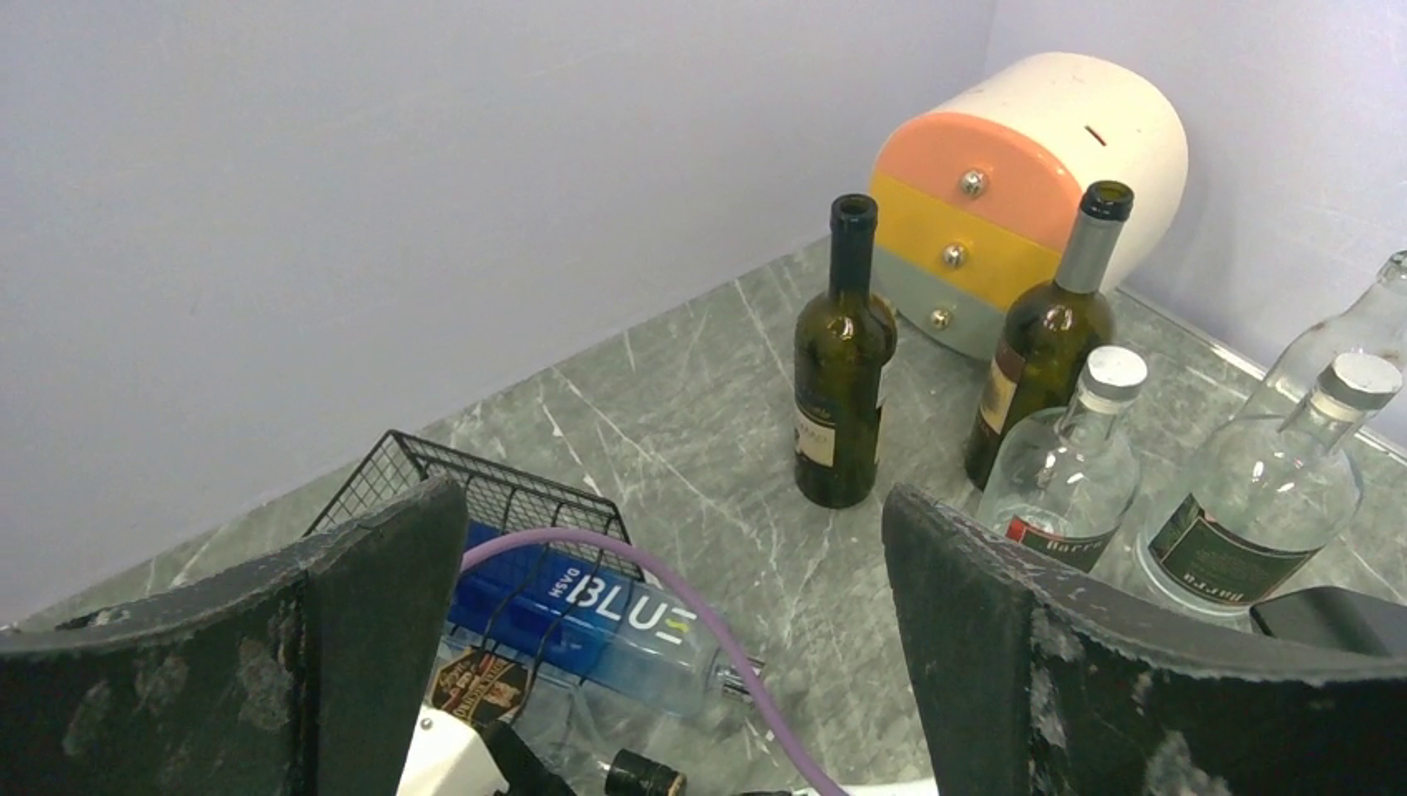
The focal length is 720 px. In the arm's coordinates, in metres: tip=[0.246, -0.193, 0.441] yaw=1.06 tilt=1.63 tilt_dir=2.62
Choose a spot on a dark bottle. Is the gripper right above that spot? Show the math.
Dark bottle: pixel (1057, 327)
Going straight down, the gripper lands: below the image
Error right in the image ≈ 0.236 m
Error up in the image ≈ 0.286 m
Image right, in the arm's axes = (cos(yaw), sin(yaw)) = (cos(1.06), sin(1.06)) = (0.489, 0.872)
Image up, in the arm's axes = (-sin(yaw), cos(yaw)) = (-0.872, 0.489)
Move = error right × image right + error up × image up = 0.236 × (0.489, 0.872) + 0.286 × (-0.872, 0.489) = (-0.134, 0.346) m
New position = tip + move = (0.246, -0.193) + (-0.134, 0.346) = (0.112, 0.153) m
Length of the move = √((-0.134)² + 0.346²) = 0.371 m
Lined up (within 0.02 m)? 0.371 ≥ 0.02, so no
